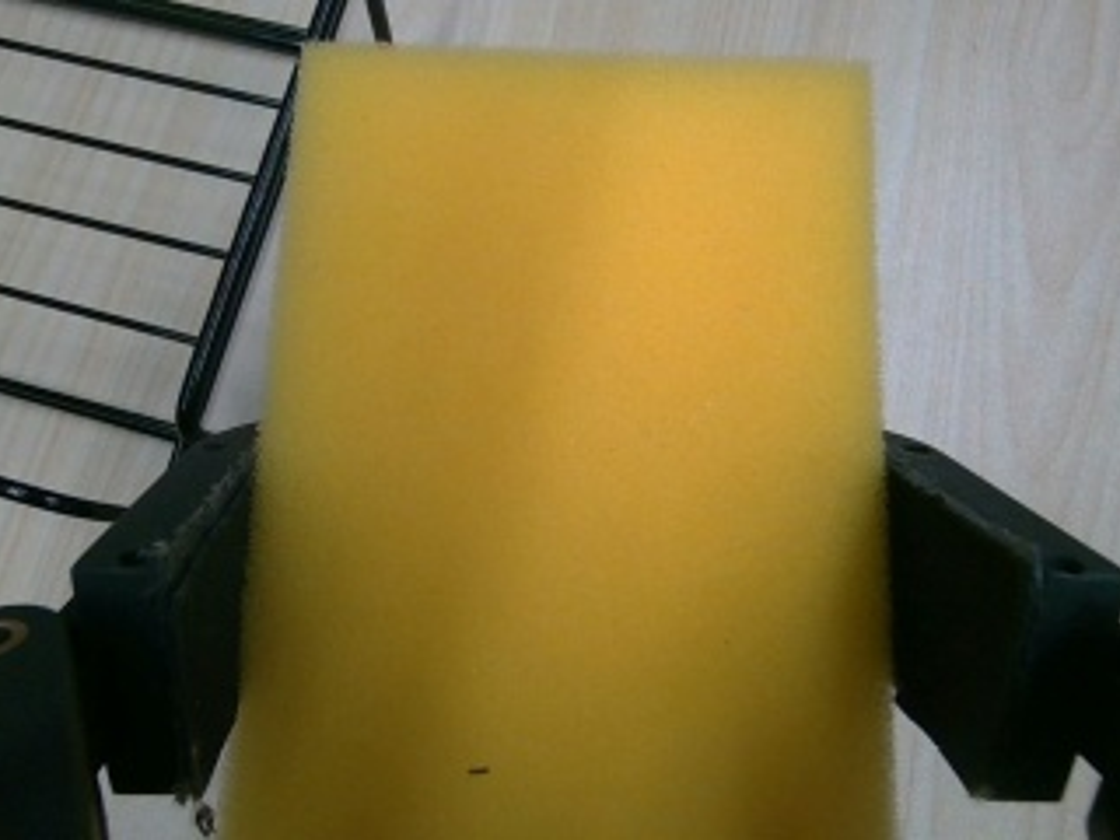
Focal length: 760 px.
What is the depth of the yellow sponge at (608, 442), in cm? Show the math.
True span ≈ 6.8 cm
Opposite edges: (264, 442), (880, 442)
Apparent span = 880 - 264 = 616 px
Depth = focal length × true span / apparent span = 760 × 6.8 / 616 = 8.4 cm
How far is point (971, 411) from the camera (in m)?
0.172
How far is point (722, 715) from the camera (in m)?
0.077
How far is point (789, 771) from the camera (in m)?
0.077
